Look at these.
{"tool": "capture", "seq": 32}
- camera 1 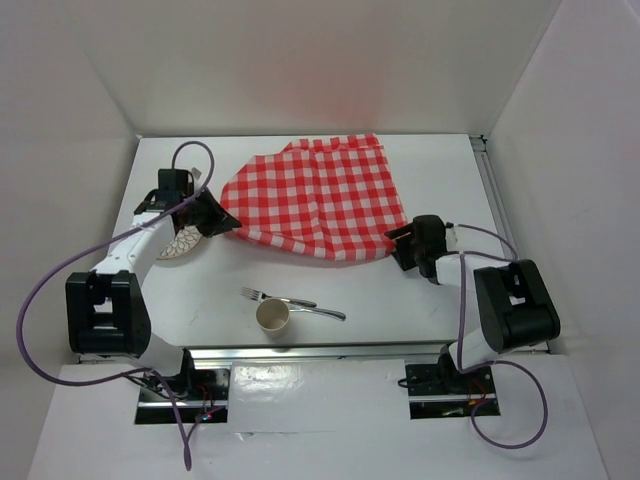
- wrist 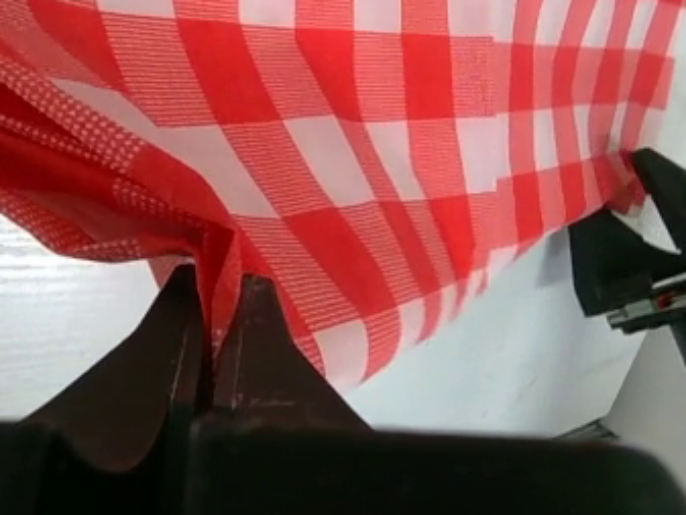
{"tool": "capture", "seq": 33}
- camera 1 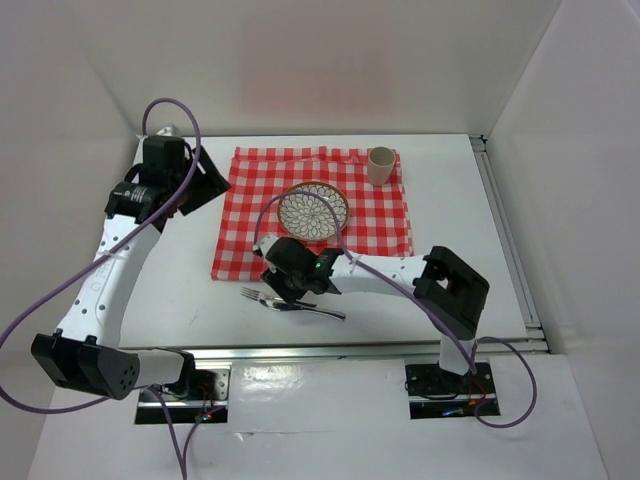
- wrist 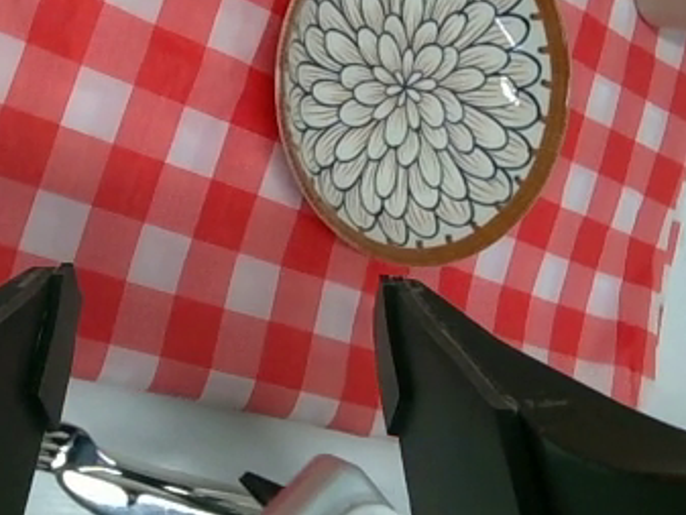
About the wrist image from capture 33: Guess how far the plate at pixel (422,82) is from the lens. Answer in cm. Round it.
roughly 48 cm
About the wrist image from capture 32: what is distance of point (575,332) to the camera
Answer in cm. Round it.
roughly 67 cm
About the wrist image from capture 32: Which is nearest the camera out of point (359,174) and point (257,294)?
point (257,294)
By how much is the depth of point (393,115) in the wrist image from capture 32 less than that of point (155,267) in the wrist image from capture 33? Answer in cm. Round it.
10 cm
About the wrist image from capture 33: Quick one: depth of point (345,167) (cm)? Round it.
roughly 46 cm
